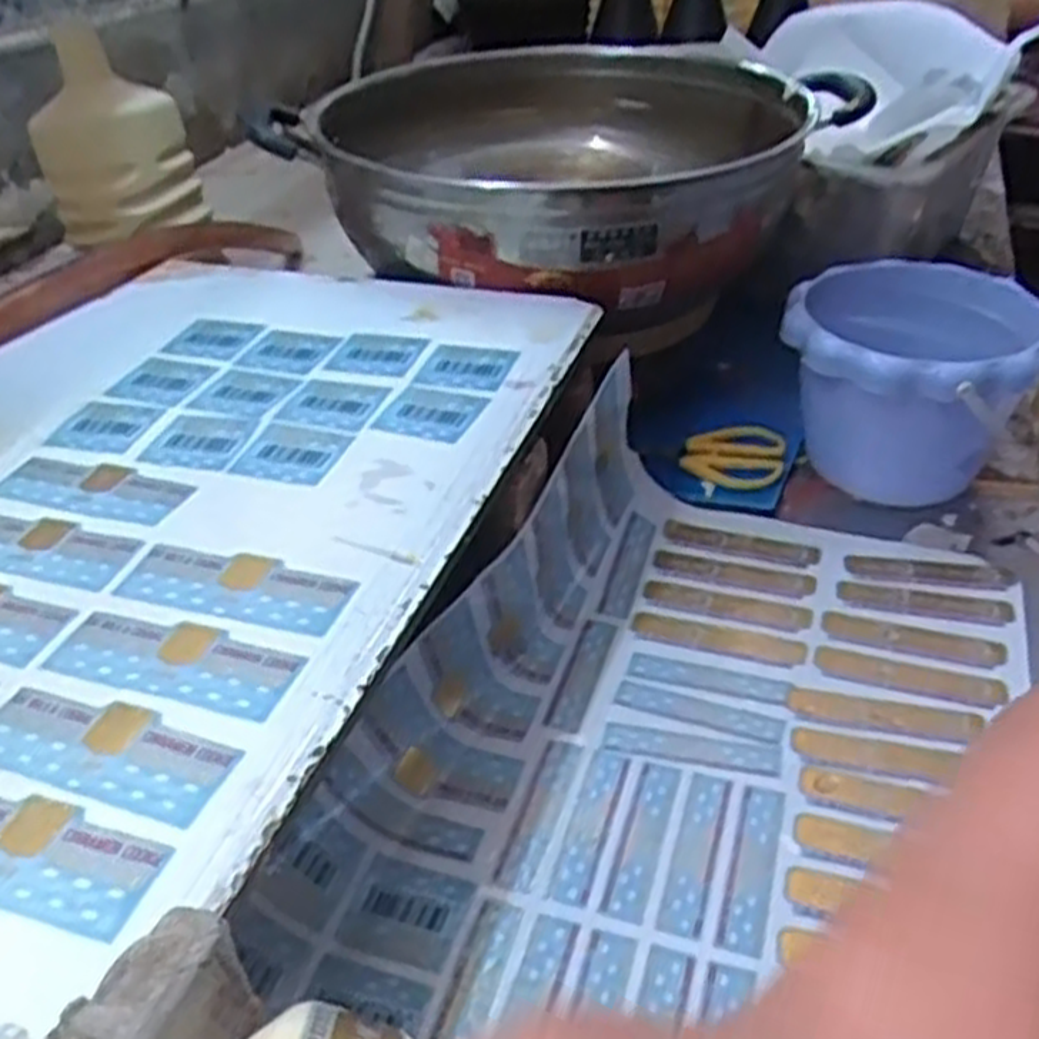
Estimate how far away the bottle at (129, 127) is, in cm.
69.2
